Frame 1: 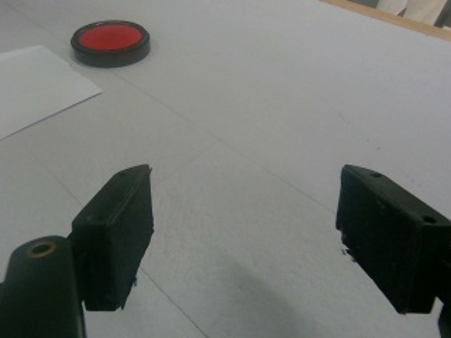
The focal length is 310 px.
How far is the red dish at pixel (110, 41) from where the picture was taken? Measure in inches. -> 10.5
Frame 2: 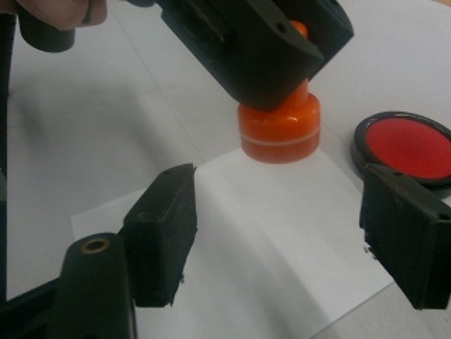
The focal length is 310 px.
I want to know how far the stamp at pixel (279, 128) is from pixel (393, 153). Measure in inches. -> 5.0
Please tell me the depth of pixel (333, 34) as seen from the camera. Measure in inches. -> 3.2
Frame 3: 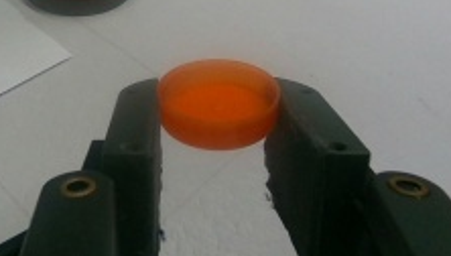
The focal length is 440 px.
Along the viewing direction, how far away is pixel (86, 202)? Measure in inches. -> 2.5
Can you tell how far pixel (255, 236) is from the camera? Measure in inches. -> 6.7
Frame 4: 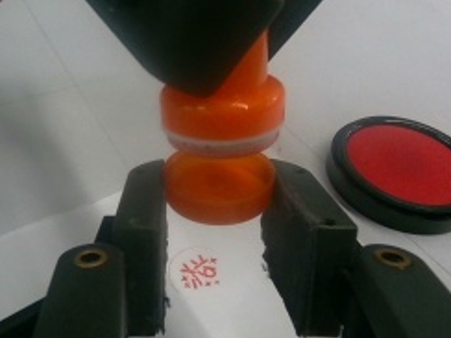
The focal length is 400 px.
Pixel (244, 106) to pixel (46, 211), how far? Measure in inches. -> 5.0
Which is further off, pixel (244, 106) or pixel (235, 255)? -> pixel (235, 255)
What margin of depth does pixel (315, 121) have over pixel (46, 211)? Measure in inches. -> 2.6
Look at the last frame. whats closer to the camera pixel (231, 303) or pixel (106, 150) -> pixel (231, 303)
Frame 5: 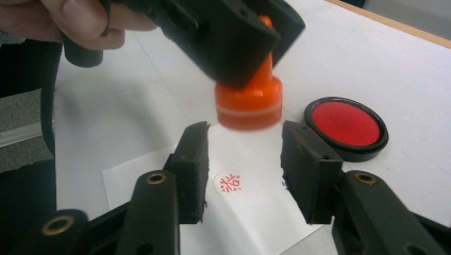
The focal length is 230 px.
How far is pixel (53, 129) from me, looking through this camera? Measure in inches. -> 8.1
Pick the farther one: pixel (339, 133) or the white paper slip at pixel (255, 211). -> pixel (339, 133)
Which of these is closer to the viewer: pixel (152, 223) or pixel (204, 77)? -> pixel (152, 223)
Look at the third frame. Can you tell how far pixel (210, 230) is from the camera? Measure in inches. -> 6.6
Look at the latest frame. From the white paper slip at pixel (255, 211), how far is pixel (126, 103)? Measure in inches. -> 6.2
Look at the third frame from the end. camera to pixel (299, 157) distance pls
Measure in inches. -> 3.3
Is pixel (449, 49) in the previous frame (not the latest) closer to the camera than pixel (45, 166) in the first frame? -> No
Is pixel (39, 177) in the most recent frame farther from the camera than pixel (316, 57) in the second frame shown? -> Yes
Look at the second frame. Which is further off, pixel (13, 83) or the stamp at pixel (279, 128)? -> pixel (13, 83)
